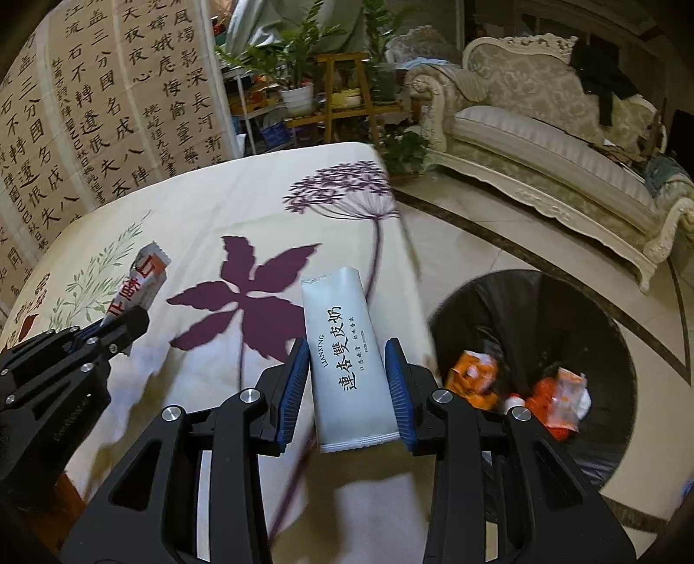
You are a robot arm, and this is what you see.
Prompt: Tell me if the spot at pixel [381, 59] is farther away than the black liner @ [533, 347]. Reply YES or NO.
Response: YES

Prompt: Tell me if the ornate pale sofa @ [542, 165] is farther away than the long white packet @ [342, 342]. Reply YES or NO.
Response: YES

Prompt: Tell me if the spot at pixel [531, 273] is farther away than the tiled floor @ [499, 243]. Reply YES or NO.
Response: NO

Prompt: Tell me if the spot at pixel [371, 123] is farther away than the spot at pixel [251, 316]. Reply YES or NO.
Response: YES

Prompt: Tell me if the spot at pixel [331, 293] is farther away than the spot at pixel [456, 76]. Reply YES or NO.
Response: NO

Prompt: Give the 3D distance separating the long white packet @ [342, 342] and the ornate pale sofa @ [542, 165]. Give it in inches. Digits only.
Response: 55.2

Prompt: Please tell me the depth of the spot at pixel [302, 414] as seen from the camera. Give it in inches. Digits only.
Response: 4.9

